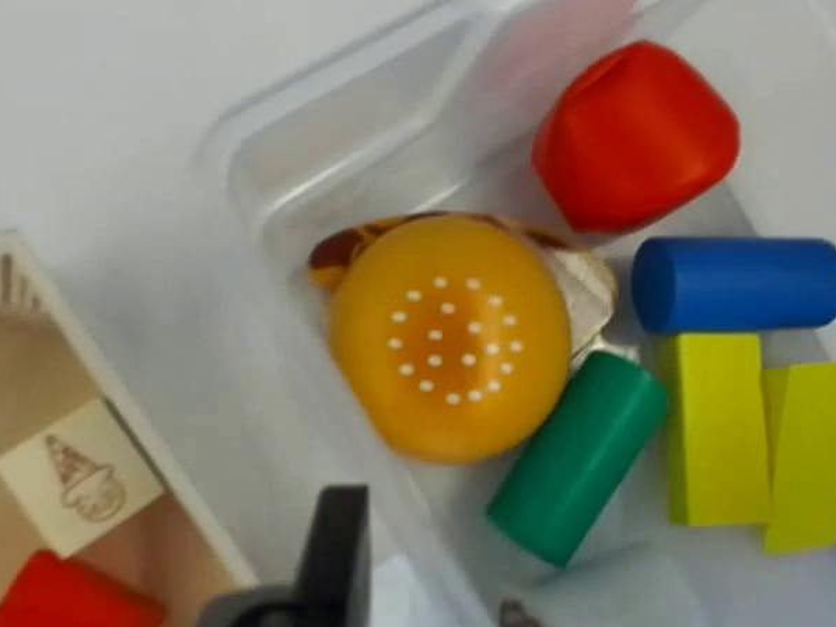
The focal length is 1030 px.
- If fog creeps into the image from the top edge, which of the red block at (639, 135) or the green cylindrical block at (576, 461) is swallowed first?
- The red block
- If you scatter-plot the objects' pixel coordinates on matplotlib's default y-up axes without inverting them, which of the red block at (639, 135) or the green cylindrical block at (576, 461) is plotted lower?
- The red block
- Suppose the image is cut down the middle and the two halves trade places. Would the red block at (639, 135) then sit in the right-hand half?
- No
